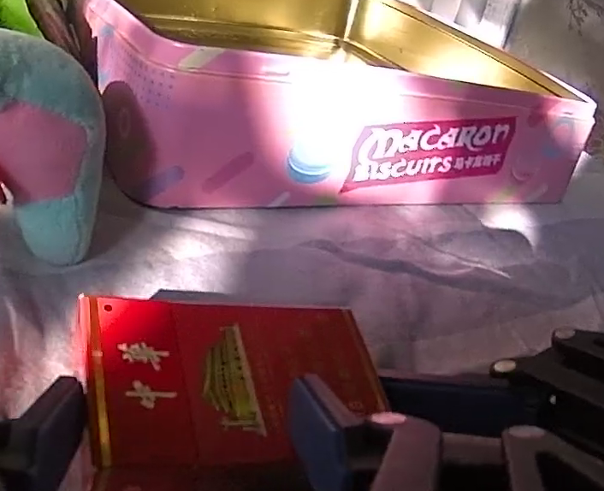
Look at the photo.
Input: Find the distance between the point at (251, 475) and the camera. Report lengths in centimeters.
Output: Estimated at 14 cm.
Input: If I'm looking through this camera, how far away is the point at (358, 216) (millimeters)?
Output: Its depth is about 305 mm.
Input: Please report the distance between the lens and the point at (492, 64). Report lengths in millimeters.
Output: Close to 465 mm.
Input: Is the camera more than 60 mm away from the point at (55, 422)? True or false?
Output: true
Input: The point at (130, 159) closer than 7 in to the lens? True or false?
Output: false
